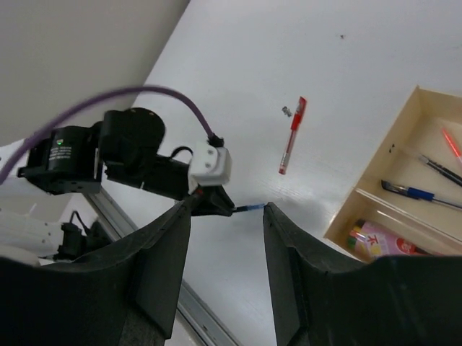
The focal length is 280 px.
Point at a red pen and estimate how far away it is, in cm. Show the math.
Location: (291, 137)
Opposite edges: (280, 173), (304, 98)
Span in the image = √((304 − 280)² + (173 − 98)²) = 79 px
Actual span ≈ 14.6 cm
Depth = focal length × actual span / span in the image = 280 × 14.6 / 79 = 51.7 cm
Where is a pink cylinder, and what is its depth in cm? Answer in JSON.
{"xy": [382, 238], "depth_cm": 34.2}
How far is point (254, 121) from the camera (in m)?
0.579
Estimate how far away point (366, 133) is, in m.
0.438
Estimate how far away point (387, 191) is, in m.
0.392
